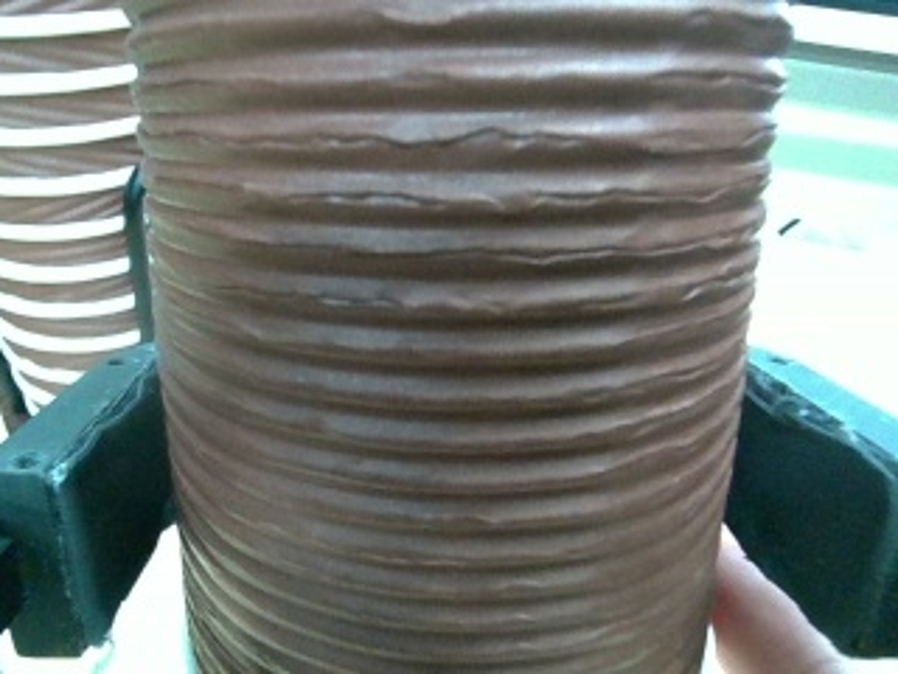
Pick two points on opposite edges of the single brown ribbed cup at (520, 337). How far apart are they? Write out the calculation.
Real size ≈ 6.0 cm
Endpoints: (161, 337), (745, 337)
Size in pixels = 745 - 161 = 584 px
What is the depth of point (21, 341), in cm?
20.6
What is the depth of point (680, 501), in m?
0.06
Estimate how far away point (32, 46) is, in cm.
15.2
